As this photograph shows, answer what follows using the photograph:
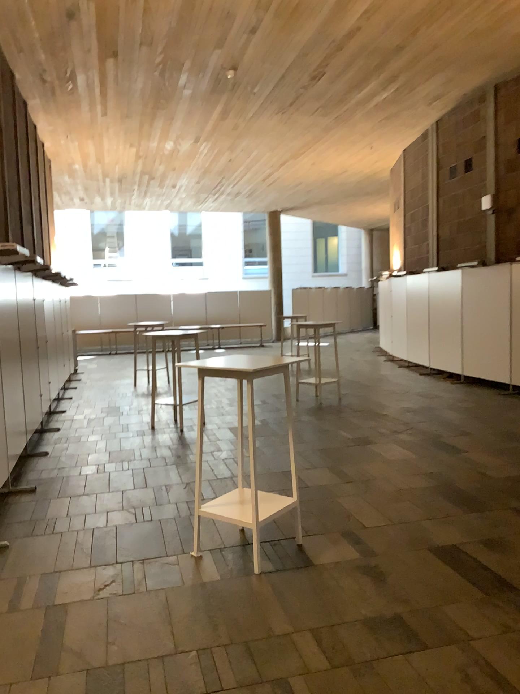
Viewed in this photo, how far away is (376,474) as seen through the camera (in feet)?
15.8

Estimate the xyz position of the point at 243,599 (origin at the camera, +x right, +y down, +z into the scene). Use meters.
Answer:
(-0.08, 1.33, 2.96)

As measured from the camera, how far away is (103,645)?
262 cm

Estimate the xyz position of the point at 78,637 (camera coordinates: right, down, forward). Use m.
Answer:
(-0.84, 1.39, 2.69)

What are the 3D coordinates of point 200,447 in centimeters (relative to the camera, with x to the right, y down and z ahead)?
(-36, 67, 356)

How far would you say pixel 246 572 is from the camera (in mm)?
3240

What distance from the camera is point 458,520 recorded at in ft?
12.7

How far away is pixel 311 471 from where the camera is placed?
498 centimetres

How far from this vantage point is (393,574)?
3162 mm

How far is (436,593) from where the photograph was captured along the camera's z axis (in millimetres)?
2947

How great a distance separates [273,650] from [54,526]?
2.09 metres

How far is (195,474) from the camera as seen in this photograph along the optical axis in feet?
11.4

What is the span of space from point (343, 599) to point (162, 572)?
1.04 m

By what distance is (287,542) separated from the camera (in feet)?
11.8
